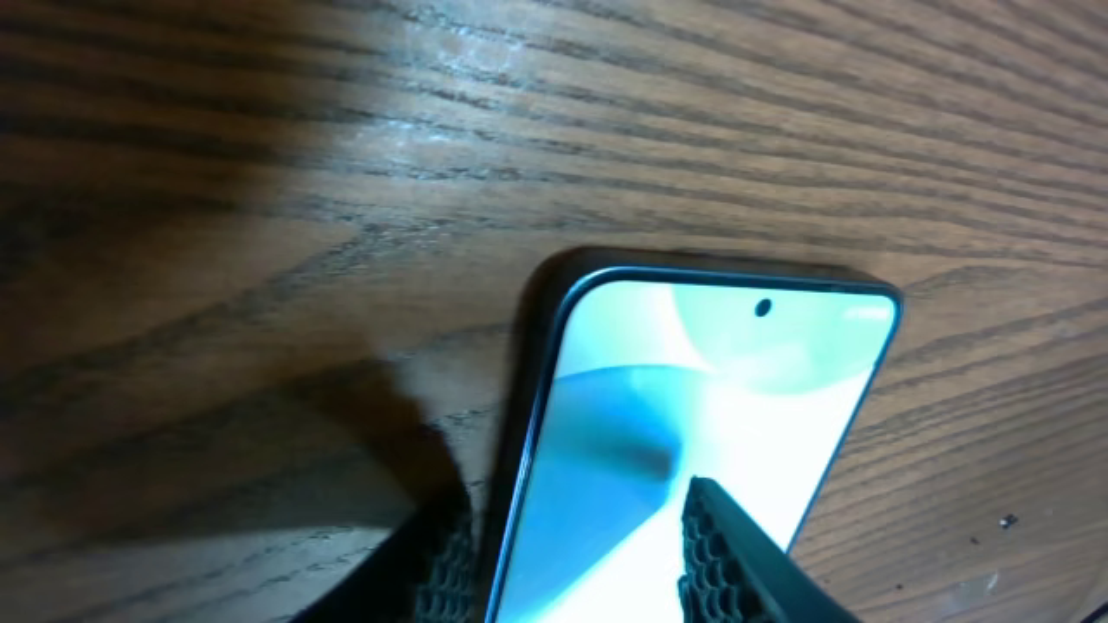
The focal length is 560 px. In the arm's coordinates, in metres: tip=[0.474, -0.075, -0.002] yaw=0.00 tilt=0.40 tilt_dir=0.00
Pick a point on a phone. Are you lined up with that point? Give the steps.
Phone: at (702, 357)
Spot straight below the gripper: (548, 509)
Gap right in the picture ≈ 0.027 m
Gap up in the picture ≈ 0.025 m
Picture right, in the arm's axes = (cos(yaw), sin(yaw)) = (cos(0.00), sin(0.00)) = (1.000, 0.000)
Picture up, in the arm's axes = (-sin(yaw), cos(yaw)) = (0.000, 1.000)
Move = gap right × picture right + gap up × picture up = 0.027 × (1.000, 0.000) + 0.025 × (0.000, 1.000) = (0.027, 0.025) m
New position = tip + move = (0.474, -0.075) + (0.027, 0.025) = (0.501, -0.050) m
Distance to move = √(0.027² + 0.025²) = 0.037 m
Lined up (within 0.02 m)? 0.037 ≥ 0.02, so no
